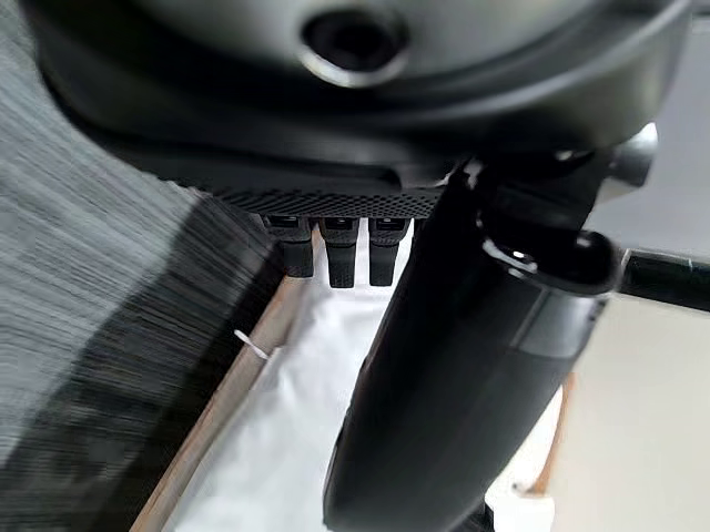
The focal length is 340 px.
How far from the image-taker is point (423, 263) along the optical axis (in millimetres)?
65

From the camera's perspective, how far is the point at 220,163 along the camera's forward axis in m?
0.060

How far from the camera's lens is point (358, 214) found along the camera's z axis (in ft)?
0.318

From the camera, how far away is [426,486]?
0.074m

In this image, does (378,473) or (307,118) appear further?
(378,473)

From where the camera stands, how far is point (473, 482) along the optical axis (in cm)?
7.4

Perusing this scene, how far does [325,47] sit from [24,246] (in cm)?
73.7

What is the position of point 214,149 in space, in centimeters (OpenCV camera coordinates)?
(-2.6, -2.2, 5.7)

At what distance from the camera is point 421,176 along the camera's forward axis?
6.6 cm

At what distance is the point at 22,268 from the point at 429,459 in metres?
0.747

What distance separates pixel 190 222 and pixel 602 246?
810 millimetres

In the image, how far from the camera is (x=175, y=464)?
0.466 metres

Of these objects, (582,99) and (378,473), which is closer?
(582,99)

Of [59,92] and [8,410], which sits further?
[8,410]

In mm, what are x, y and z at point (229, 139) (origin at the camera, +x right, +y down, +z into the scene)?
(-23, -23, 54)

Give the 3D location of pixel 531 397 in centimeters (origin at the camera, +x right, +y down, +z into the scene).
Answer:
(3.0, 2.2, 6.4)

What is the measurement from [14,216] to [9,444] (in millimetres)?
411

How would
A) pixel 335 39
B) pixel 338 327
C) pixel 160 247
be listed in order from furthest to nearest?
pixel 160 247 > pixel 338 327 > pixel 335 39

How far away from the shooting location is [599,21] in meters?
0.043

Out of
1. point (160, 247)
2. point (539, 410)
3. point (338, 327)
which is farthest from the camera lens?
point (160, 247)

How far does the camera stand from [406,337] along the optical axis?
68mm

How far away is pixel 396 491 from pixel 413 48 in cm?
8.5
